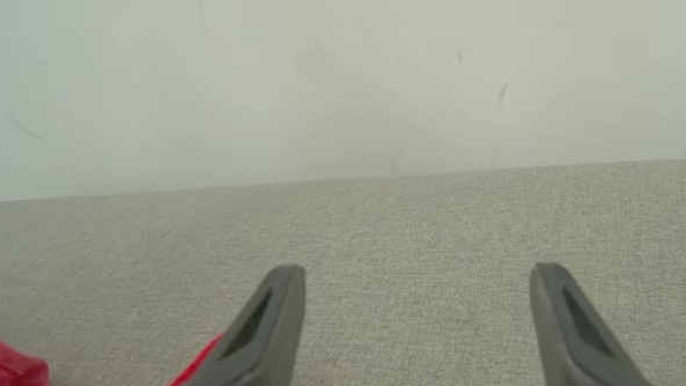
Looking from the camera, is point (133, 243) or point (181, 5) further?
point (181, 5)

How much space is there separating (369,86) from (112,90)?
0.29 meters

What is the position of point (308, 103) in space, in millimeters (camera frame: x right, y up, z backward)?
(-32, 86, -565)

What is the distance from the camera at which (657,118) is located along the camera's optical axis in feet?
1.47

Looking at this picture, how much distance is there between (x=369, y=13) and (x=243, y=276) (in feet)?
0.92

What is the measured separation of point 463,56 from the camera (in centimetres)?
48.6

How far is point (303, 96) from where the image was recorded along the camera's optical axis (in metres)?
0.56

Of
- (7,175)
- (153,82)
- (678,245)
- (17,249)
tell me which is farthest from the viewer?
(7,175)

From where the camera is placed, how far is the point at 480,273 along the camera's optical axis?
0.864ft

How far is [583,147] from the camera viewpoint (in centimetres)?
48.4

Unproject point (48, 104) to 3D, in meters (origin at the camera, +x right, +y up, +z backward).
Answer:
(-0.323, 0.097, -0.688)

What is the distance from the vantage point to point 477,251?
0.28m

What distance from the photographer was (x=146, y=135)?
661mm

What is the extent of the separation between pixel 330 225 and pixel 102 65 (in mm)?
400

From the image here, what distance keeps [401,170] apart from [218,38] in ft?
0.70

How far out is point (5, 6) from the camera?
25.08 inches

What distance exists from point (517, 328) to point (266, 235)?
0.18m

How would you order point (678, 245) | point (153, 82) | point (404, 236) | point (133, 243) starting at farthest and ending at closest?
point (153, 82)
point (133, 243)
point (404, 236)
point (678, 245)

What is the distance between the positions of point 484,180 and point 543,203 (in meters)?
0.05

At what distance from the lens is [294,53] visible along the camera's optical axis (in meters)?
0.54

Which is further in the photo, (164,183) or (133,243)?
(164,183)

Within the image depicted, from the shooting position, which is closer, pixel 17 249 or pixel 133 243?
pixel 133 243

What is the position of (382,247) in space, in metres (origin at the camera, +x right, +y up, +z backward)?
(0.021, -0.030, -0.308)
